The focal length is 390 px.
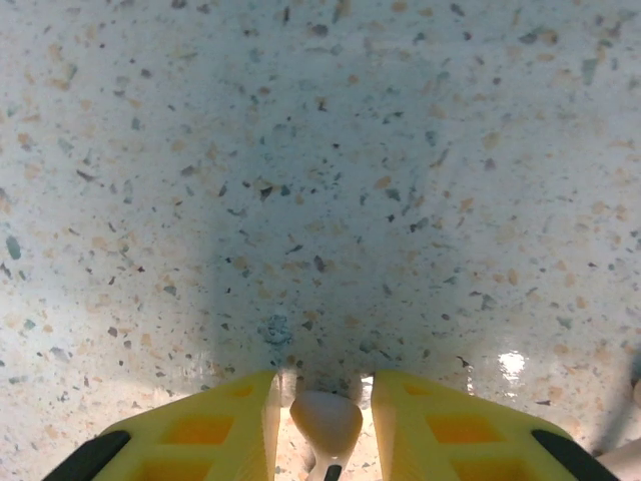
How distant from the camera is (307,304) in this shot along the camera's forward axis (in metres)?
0.087

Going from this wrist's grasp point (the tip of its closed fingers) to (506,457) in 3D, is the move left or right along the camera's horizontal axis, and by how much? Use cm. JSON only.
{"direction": "right", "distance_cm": 2.6}

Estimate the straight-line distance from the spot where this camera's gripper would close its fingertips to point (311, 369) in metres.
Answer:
0.006

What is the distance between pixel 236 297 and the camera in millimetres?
89

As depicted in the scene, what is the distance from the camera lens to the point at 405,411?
70 millimetres

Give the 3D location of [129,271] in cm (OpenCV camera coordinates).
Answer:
(-4.4, 0.6, 8.9)

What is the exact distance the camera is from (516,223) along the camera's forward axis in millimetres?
78

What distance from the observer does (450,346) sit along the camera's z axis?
0.286 ft

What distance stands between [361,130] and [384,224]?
0.019 metres

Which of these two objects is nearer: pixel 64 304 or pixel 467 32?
pixel 467 32

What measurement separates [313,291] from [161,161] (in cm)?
4.2

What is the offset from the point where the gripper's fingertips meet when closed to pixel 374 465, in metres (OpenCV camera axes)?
(0.012, 0.021, 0.006)

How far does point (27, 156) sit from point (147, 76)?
3.3 cm

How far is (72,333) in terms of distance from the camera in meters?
0.096

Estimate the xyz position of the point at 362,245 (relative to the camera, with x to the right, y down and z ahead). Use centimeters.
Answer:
(0.8, 0.0, 8.2)

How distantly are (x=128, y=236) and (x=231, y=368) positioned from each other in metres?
0.039

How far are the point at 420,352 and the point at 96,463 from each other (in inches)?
2.52

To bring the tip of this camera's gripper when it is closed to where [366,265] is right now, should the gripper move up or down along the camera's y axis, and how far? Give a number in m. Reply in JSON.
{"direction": "up", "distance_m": 0.030}

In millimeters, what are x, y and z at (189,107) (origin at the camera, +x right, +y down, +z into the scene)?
(-26, -27, 77)

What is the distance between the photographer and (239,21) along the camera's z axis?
72 millimetres

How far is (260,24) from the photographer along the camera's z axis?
0.236 feet

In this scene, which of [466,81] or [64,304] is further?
[64,304]

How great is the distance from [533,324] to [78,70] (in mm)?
108

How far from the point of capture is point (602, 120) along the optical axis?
0.071m

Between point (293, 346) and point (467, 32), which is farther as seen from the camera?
point (293, 346)
